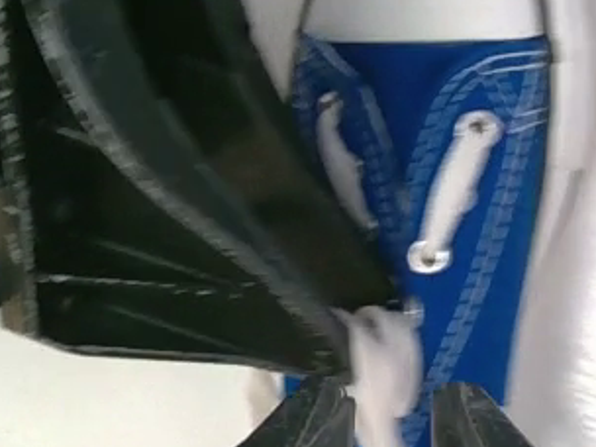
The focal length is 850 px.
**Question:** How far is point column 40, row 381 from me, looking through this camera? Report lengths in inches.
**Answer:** 14.6

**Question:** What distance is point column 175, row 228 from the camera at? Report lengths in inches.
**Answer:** 7.8

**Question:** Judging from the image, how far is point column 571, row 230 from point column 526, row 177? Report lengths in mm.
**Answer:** 38

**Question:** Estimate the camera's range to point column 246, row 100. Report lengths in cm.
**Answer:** 21.3

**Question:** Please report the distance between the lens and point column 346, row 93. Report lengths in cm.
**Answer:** 23.2

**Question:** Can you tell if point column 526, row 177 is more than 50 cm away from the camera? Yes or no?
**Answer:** no

